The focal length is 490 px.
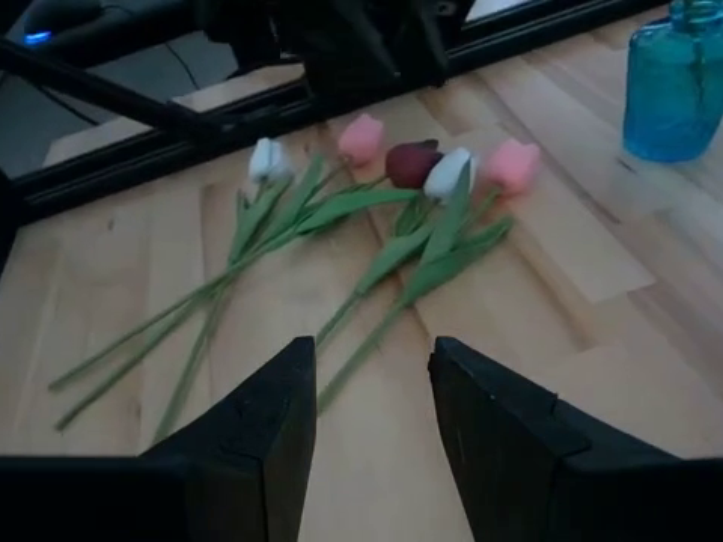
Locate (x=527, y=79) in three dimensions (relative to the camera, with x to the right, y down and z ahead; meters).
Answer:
(0.157, -0.182, 0.472)

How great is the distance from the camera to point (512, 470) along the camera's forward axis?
0.231 ft

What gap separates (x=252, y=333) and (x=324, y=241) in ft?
0.301

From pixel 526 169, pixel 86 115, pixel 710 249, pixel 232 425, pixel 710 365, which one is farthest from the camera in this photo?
pixel 86 115

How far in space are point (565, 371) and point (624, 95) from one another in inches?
11.03

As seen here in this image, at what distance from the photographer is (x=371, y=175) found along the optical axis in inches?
16.38

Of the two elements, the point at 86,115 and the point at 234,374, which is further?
the point at 86,115

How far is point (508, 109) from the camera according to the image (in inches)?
17.52

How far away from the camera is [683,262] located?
0.297 meters

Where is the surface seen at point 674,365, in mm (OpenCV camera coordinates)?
(158, 48, 255)

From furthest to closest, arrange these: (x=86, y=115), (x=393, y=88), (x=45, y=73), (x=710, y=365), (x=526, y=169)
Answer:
(x=86, y=115) > (x=393, y=88) > (x=45, y=73) > (x=526, y=169) > (x=710, y=365)

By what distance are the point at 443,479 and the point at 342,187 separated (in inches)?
9.96

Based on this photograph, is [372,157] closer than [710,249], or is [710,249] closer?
[710,249]

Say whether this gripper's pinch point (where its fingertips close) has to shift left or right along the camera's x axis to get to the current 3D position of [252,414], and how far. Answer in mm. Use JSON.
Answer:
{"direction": "left", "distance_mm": 19}

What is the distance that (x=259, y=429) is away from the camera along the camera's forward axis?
6.4 centimetres

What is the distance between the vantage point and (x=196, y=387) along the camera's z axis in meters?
0.300

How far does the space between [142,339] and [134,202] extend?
0.185 metres

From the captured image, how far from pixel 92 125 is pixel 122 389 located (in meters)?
0.445

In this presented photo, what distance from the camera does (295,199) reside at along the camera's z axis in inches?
15.44

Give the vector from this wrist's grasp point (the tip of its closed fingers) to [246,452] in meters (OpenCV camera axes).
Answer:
(-0.018, 0.003, -0.052)

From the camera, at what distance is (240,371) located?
0.303 meters

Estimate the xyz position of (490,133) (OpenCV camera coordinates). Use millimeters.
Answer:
(109, -118, 425)

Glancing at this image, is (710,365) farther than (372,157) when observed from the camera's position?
No

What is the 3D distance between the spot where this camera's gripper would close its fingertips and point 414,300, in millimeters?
208

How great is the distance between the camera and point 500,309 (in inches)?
11.73

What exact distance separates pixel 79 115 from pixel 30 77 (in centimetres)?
21.0

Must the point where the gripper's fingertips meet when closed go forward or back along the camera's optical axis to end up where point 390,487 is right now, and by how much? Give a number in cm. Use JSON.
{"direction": "forward", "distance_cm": 12.9}
